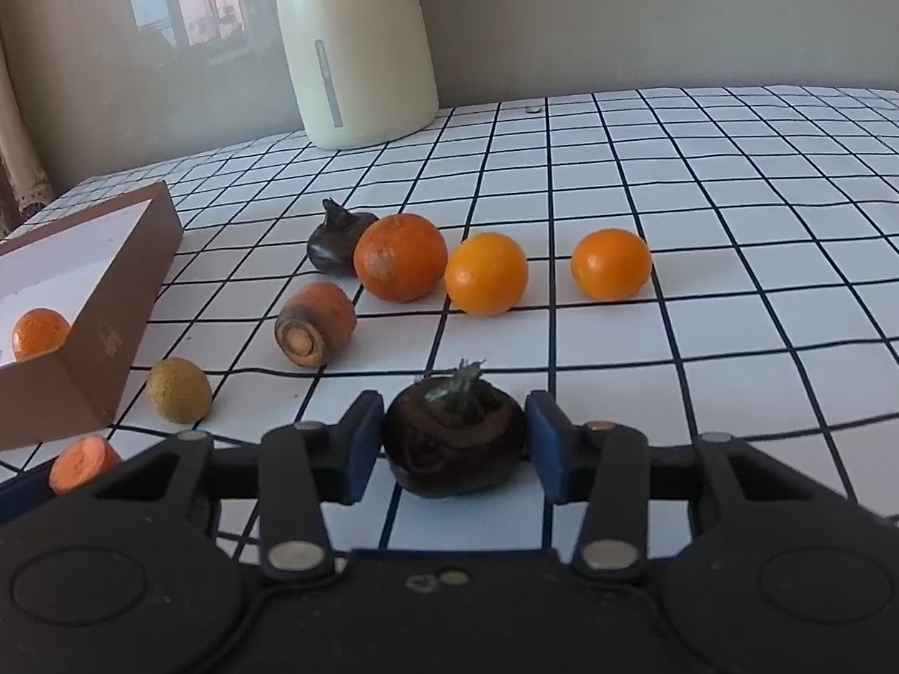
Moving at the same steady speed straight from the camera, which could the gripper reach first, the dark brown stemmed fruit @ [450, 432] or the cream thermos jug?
the dark brown stemmed fruit
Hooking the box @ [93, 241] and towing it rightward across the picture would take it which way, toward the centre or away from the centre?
toward the centre
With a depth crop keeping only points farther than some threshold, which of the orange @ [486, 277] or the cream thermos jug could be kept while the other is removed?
the cream thermos jug
